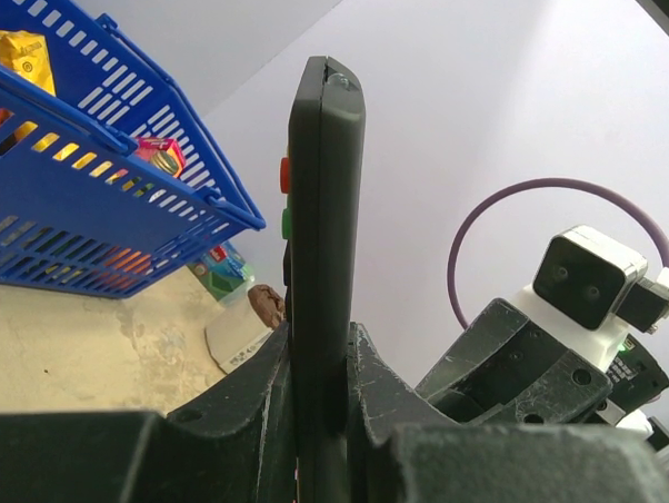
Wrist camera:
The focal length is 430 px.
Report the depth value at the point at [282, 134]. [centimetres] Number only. 87.5
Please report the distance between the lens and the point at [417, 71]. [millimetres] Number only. 826
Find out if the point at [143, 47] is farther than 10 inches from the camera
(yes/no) Yes
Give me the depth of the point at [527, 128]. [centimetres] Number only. 77.6
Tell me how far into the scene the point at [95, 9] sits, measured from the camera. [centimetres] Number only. 57.4
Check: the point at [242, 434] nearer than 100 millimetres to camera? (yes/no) Yes
